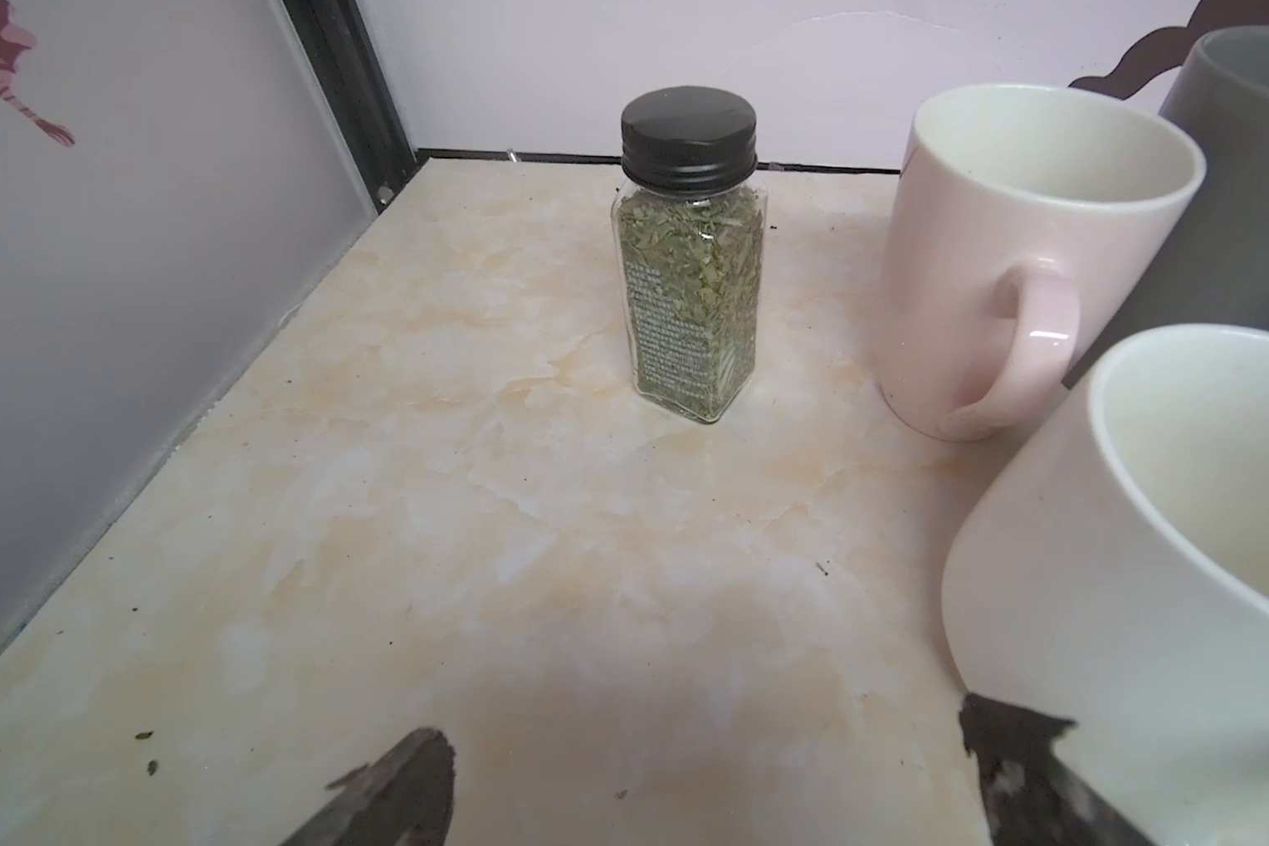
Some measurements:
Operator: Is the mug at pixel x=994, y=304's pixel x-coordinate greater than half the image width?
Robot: yes
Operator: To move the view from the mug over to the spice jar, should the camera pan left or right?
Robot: left
